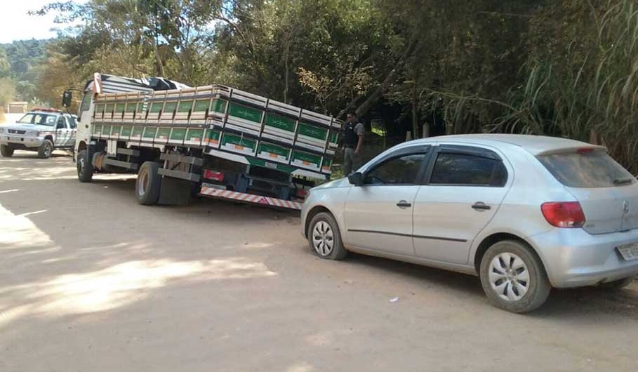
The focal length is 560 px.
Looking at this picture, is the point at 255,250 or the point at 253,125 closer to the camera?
the point at 255,250

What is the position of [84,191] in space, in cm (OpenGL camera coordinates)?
(-556, -14, -1324)

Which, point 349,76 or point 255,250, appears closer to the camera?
point 255,250

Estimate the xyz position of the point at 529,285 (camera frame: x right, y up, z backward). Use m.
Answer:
(1.84, -0.87, -4.91)

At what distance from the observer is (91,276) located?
19.9 ft

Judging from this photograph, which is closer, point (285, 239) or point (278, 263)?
point (278, 263)

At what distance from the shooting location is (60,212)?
33.2 feet

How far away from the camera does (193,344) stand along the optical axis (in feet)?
14.1

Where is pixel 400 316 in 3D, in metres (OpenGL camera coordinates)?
(0.72, -1.16, -4.98)

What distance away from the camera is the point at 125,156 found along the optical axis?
12.8m

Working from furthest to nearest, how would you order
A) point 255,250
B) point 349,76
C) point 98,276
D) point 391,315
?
point 349,76 → point 255,250 → point 98,276 → point 391,315

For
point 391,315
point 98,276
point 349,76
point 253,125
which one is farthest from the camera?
point 349,76

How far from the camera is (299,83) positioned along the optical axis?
57.2 ft

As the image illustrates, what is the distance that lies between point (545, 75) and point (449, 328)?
469cm

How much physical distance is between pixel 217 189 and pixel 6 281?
13.6 ft

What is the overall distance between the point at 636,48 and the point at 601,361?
3.71 m

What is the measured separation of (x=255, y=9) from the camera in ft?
57.4

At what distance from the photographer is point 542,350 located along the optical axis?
4.23 meters

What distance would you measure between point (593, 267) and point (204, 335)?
326 cm

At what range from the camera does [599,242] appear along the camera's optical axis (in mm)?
4726

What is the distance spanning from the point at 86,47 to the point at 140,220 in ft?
75.7

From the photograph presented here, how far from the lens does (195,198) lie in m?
12.7

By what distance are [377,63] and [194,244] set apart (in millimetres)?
10580
